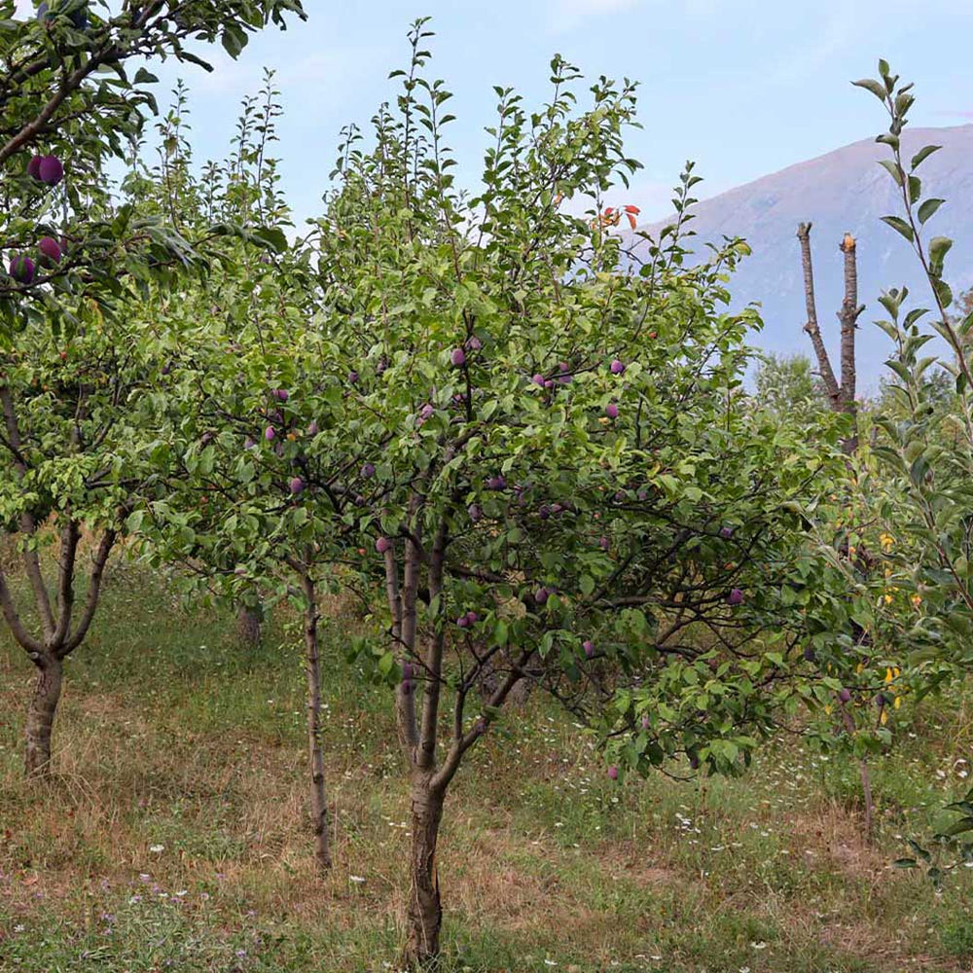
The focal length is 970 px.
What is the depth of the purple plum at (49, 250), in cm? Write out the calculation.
Edge pixels: (49, 236), (49, 268)
Actual size ~ 10.2 cm
Size in the image = 268 - 236 = 32 px
Depth = focal length * actual size / size in the image = 970 * 10.2 / 32 = 309.2 cm
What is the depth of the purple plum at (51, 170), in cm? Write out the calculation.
Edge pixels: (51, 154), (51, 186)
Actual size ~ 10.6 cm
Size in the image = 186 - 154 = 32 px
Depth = focal length * actual size / size in the image = 970 * 10.6 / 32 = 321.3 cm
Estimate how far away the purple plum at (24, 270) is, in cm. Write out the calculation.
Edge pixels: (22, 254), (22, 283)
Actual size ~ 9.3 cm
Size in the image = 283 - 254 = 29 px
Depth = focal length * actual size / size in the image = 970 * 9.3 / 29 = 311.1 cm
